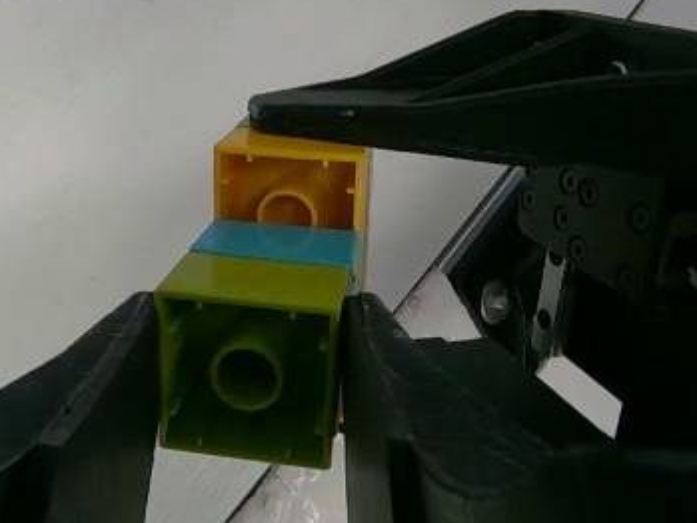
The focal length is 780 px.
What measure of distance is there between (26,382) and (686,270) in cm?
14.6

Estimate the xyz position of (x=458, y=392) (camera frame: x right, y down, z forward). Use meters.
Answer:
(0.013, 0.016, 0.099)

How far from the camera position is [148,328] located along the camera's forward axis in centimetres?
12.7

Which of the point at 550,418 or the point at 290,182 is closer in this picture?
the point at 290,182

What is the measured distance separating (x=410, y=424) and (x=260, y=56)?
0.320m

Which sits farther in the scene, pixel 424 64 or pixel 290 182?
pixel 424 64

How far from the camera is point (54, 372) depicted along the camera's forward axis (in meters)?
0.100

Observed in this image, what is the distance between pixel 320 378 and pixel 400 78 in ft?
0.271

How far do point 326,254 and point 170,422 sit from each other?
43 mm

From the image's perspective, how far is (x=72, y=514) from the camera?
0.269ft

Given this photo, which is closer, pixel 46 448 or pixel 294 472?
pixel 46 448

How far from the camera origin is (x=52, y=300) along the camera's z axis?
0.323 meters

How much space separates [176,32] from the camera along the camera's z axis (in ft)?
1.142

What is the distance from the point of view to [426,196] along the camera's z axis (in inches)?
18.43

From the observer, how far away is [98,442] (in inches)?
3.69

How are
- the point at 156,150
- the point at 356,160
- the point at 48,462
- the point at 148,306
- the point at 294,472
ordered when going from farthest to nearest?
the point at 294,472, the point at 156,150, the point at 356,160, the point at 148,306, the point at 48,462

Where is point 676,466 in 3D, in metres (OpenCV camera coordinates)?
(0.014, 0.009, 0.036)

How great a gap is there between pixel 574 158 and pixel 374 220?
29.1 cm

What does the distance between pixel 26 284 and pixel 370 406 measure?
0.261m

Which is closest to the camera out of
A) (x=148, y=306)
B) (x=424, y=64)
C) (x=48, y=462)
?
(x=48, y=462)

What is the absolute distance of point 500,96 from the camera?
0.153 metres

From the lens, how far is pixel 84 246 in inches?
13.00

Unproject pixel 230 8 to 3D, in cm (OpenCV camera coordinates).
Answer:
(-5.7, -12.1, 36.6)
